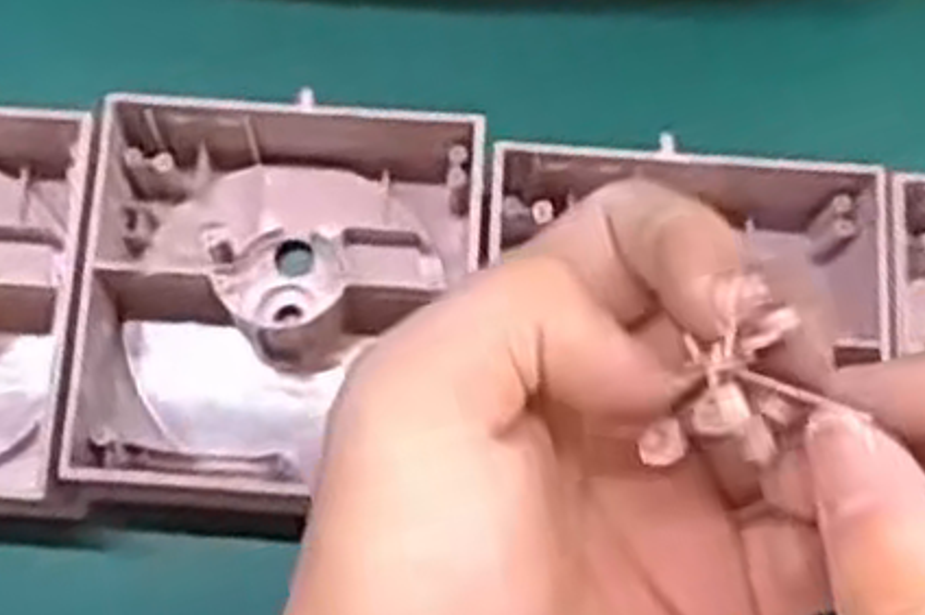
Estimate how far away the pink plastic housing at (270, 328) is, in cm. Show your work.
Edges: (83, 267), (478, 267)
Actual size ~ 10.7 cm
Size in the image = 478 - 83 = 395 px
Focal length ~ 1560 px
Depth = focal length * actual size / size in the image = 1560 * 10.7 / 395 = 42.3 cm
